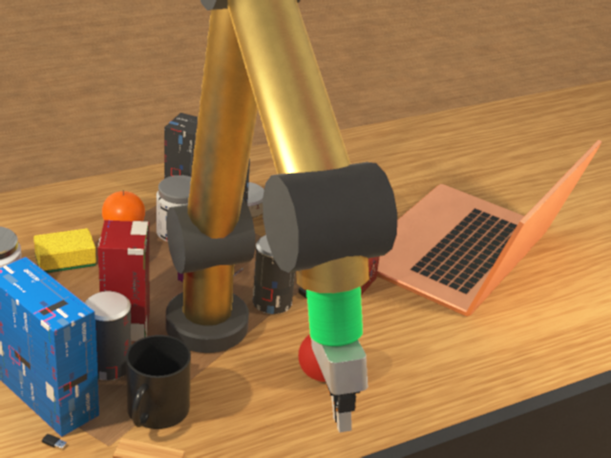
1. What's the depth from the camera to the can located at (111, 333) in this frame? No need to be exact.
1.4 metres
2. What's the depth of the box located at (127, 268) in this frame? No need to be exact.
1.5 metres
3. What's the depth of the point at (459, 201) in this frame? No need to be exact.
2.0 metres
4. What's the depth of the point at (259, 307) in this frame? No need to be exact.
1.7 metres
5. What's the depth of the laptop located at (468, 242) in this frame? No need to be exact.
1.9 metres
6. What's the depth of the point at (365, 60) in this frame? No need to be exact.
4.0 metres
